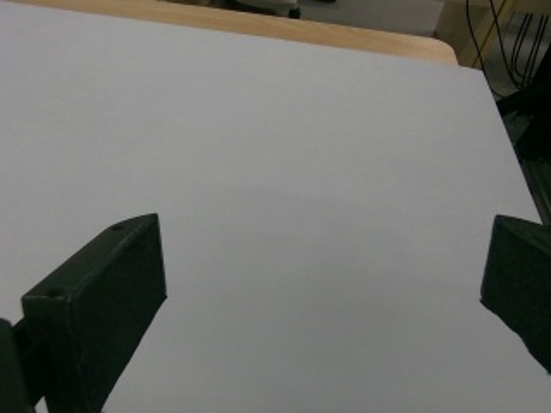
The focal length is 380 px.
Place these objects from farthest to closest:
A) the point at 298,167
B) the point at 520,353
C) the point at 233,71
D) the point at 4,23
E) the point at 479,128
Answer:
the point at 4,23 > the point at 233,71 > the point at 479,128 > the point at 298,167 > the point at 520,353

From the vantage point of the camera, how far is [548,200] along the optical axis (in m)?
1.080

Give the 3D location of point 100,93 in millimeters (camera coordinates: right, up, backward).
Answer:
(-127, 82, -277)

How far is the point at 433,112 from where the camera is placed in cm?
28.0

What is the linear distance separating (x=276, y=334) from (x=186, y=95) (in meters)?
0.192

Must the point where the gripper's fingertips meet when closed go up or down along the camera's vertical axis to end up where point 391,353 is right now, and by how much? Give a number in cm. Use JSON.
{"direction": "down", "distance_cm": 5.8}

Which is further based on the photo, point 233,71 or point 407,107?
point 233,71

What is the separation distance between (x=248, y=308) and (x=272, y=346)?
0.81 inches

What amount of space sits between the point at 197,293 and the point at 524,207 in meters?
0.197

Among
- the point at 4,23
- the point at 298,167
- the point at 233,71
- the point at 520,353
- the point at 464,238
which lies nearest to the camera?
the point at 520,353

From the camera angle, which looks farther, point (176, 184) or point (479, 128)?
point (479, 128)

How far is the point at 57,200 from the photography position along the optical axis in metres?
0.210

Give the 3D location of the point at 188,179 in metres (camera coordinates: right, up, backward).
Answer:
(-0.051, 0.016, -0.224)

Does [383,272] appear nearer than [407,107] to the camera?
Yes

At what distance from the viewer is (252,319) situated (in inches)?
6.65

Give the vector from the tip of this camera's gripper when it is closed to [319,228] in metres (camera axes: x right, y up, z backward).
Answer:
(0.011, -0.005, -0.093)

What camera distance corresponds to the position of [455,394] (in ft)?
0.493

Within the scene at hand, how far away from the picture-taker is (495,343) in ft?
0.542

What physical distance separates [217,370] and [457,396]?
0.324 feet

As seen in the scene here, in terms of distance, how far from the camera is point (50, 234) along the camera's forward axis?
7.66 inches

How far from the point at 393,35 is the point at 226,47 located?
19.5cm

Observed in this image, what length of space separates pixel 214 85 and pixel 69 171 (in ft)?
0.405

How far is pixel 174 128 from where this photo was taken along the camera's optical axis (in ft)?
0.835

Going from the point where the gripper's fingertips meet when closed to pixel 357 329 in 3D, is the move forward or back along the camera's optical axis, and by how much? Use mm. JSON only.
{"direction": "forward", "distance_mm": 56}

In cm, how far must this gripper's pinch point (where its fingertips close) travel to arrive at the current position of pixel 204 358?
8.4

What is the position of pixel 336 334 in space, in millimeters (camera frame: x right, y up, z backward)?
(27, -57, -166)

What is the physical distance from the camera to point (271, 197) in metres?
0.217
